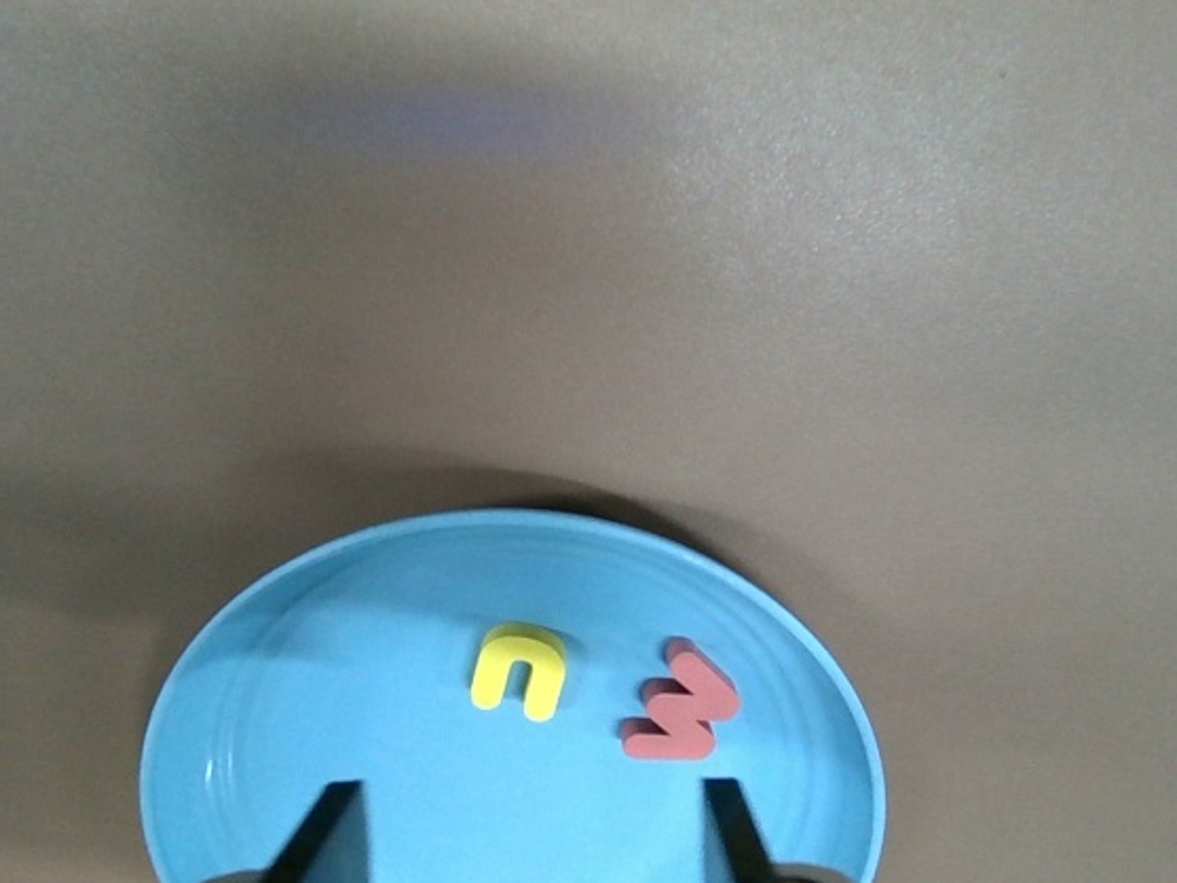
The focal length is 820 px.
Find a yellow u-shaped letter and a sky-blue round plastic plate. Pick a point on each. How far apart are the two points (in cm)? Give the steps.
Yellow u-shaped letter: at (514, 643), depth ≈ 20.9 cm
Sky-blue round plastic plate: at (537, 881), depth ≈ 25.1 cm
Difference across the image ≈ 8.1 cm
Depth difference = 25.1 − 20.9 = 4.2 cm
Distance = √(difference across the image² + depth difference²) = √(8.1² + 4.2²) = 9.1 cm
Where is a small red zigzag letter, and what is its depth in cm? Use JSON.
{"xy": [698, 698], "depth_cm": 21.7}
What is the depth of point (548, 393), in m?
0.19
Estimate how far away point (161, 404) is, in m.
0.20
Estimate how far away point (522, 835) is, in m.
0.24
